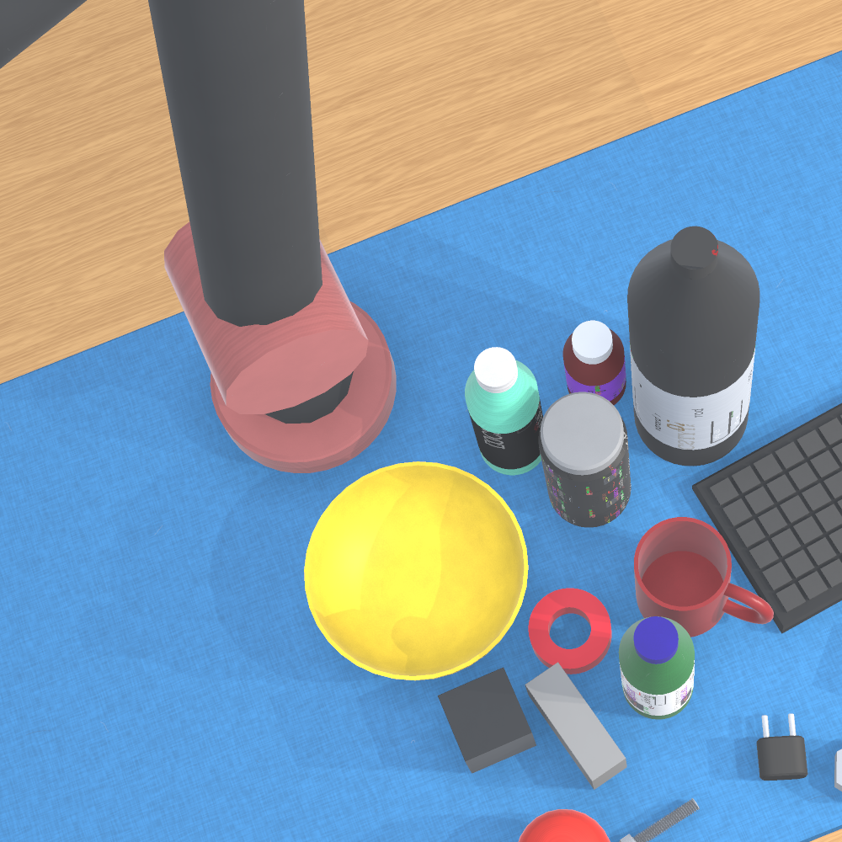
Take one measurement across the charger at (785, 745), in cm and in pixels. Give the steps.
True span ~ 3.4 cm
Opposite edges: (757, 749), (804, 744)
Span in the image = sqrt((804 - 757)**2 + (749 - 744)**2) = 47 px
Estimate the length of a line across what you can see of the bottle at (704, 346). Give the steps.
True span ~ 8.4 cm
Opposite edges: (630, 346), (754, 346)
Span in the image = 754 - 630 = 124 px
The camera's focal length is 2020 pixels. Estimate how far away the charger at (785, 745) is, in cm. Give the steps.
Distance from the camera = focal length * true span / span in the image = 2020 * 3.4 / 47 = 146.1 cm
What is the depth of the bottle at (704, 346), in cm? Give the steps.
Distance from the camera = focal length * true span / span in the image = 2020 * 8.4 / 124 = 136.8 cm
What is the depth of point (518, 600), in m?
1.477
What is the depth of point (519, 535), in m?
1.490
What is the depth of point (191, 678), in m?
1.544
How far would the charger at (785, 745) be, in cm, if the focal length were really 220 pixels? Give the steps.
Distance from the camera = focal length * true span / span in the image = 220 * 3.4 / 47 = 15.9 cm
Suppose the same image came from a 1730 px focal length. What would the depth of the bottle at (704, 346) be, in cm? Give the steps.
Distance from the camera = focal length * true span / span in the image = 1730 * 8.4 / 124 = 117.2 cm
